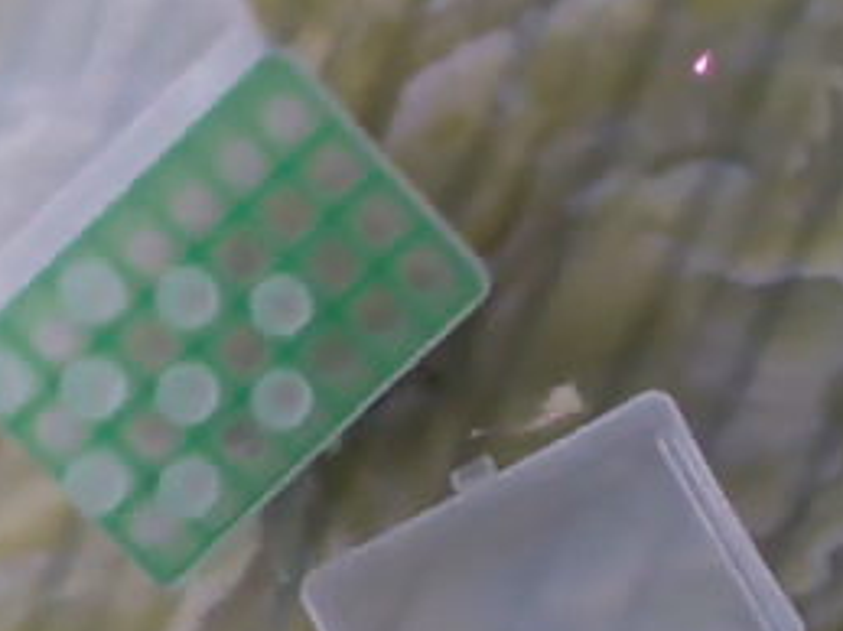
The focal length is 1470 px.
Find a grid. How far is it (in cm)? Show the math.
Location: (268, 281)
Endpoints: (58, 483), (388, 163)
Size in pixels = sqrt((388 - 58)**2 + (483 - 163)**2) = 460 px
Actual size ~ 12.0 cm
Depth = focal length * actual size / size in pixels = 1470 * 12.0 / 460 = 38.3 cm
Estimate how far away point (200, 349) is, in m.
0.39
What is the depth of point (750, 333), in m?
0.53
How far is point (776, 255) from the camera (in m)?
0.53
